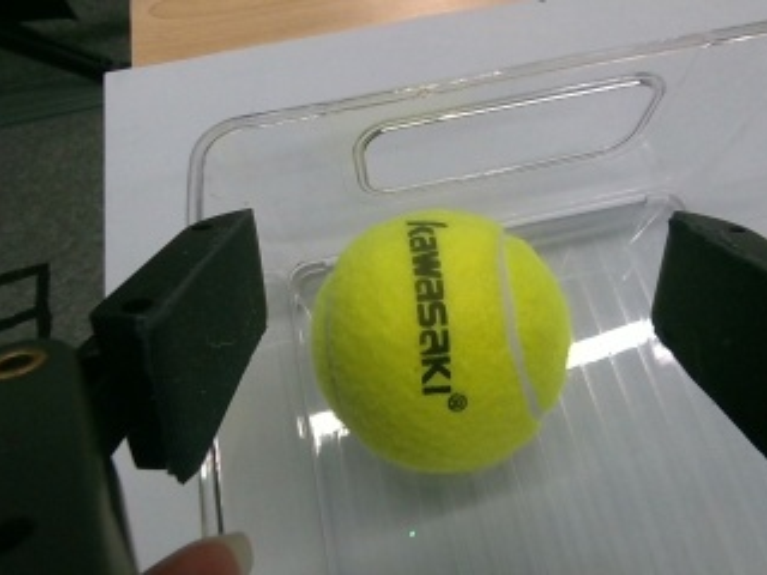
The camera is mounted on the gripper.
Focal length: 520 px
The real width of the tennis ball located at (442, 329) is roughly 6.0cm.
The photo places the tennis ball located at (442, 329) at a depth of 10.9cm.
